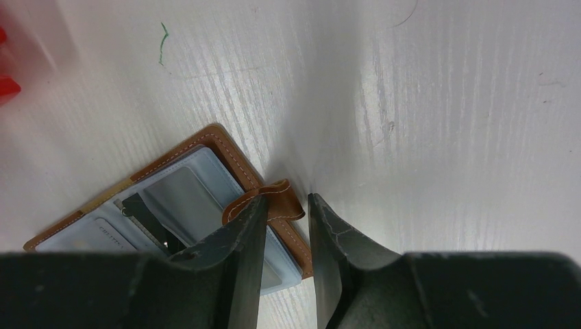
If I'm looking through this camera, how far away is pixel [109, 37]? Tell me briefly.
Close to 12.7 cm.
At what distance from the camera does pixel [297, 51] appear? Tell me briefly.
Somewhere near 12.2 cm.
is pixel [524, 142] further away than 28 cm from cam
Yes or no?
no
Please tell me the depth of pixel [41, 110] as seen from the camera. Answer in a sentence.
That's 14.7 cm.
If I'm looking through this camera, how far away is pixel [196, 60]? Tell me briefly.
Estimated at 12.8 cm.
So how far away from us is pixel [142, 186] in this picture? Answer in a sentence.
It's about 15.3 cm away.
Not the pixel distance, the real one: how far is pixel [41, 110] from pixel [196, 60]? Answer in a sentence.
It's about 8.8 cm.
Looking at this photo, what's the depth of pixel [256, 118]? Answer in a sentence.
That's 13.7 cm.
